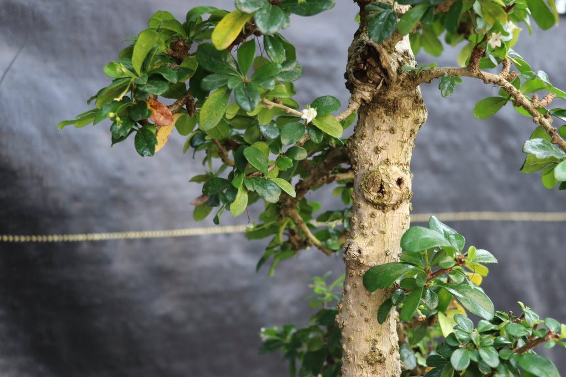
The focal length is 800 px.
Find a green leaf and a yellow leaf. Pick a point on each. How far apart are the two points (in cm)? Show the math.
Green leaf: pixel (471, 299), depth: about 51.6 cm
Yellow leaf: pixel (229, 29), depth: about 48.8 cm
Gap across the image: about 22.7 cm
Depth gap = 51.6 - 48.8 = 2.8 cm
Distance = sqrt(gap across the image^2 + depth gap^2) = sqrt(22.7^2 + 2.8^2) = 22.9 cm
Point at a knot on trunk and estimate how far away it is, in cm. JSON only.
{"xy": [386, 186], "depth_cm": 55.9}
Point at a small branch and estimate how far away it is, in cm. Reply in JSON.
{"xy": [305, 229], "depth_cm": 65.2}
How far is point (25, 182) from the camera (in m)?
0.856
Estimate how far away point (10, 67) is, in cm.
84.8
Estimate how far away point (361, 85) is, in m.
0.557
